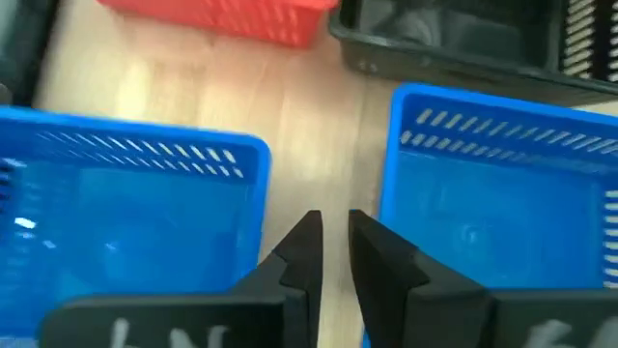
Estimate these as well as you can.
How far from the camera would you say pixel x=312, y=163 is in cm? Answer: ~17.4 cm.
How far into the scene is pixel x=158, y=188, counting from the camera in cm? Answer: ~16.7 cm.
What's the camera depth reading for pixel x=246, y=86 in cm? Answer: ~17.8 cm.
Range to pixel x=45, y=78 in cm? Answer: ~17.5 cm.
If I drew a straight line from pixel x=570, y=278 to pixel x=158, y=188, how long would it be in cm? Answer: ~22.9 cm.
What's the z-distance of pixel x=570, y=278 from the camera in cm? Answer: ~16.9 cm.
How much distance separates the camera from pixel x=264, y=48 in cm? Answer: ~18.2 cm.
